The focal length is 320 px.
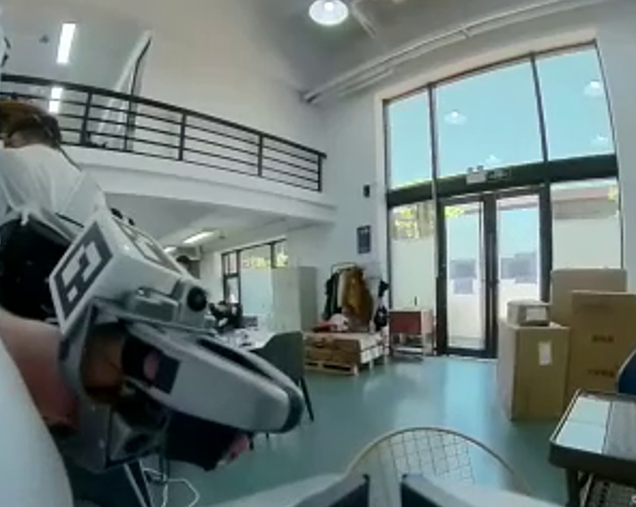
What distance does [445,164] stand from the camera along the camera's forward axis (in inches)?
184.93

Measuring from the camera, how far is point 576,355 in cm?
202.7

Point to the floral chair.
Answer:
[426,456]

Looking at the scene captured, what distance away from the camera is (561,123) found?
352.8cm

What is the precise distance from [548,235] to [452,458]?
127.75 inches

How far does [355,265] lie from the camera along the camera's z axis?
5.373 m

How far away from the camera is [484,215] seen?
14.006 ft

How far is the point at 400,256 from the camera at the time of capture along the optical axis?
17.035ft

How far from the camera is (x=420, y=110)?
16.569ft

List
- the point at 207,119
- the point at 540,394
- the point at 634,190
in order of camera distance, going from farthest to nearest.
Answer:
the point at 207,119 > the point at 634,190 > the point at 540,394

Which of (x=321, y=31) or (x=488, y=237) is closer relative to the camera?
(x=488, y=237)

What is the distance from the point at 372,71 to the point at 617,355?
5.001 m

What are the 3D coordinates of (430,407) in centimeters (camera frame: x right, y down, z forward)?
(102.6, 141.5, 267.9)

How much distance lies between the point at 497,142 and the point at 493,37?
1501 mm

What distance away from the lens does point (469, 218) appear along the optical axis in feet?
14.512

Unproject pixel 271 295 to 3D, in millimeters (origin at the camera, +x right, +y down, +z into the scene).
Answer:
(-937, 822, 6645)

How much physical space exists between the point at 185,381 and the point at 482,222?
4.774 meters

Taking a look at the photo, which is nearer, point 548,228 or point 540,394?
point 540,394
